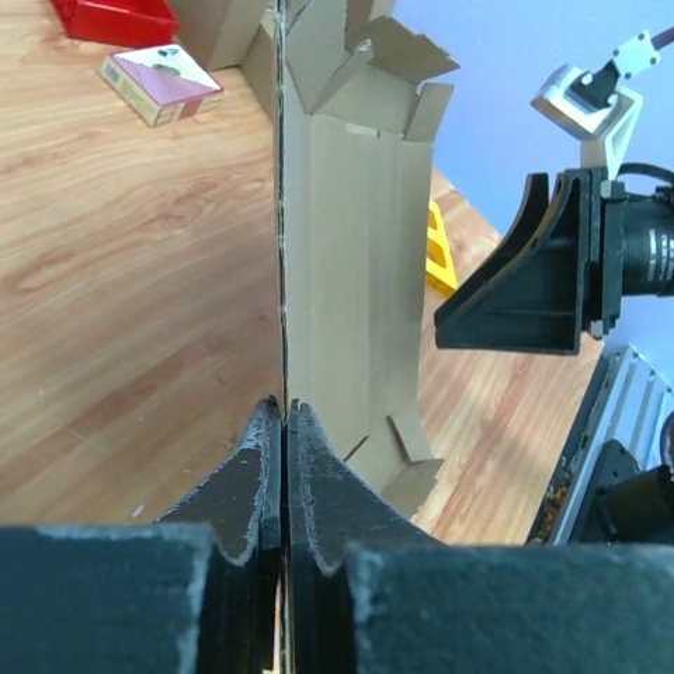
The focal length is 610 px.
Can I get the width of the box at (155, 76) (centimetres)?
The box at (155, 76): about 7.1 centimetres.
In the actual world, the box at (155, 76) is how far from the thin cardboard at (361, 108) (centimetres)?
The distance is about 28.2 centimetres.
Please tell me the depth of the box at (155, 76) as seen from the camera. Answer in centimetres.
About 51.1 centimetres.
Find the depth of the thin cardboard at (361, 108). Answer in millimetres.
The depth is 299 millimetres.
